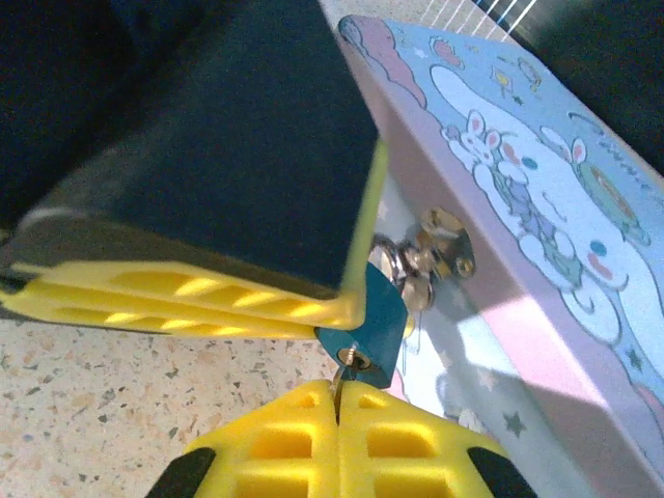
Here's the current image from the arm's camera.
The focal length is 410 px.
At what distance from the camera does the point at x=624, y=413 appear? Report lengths in m. Number only.

0.088

What's the camera depth reading for the point at x=244, y=238? Report lengths in m. Number only.

0.043

What's the camera-distance offset of the point at x=588, y=351 beyond the point at x=388, y=430? Report lengths in m. Number only.

0.022

Distance of the point at x=560, y=421 from camera < 0.2 meters? (yes/no)

yes

what depth is the point at x=376, y=381 at
Report lengths in m. Number only.

0.102

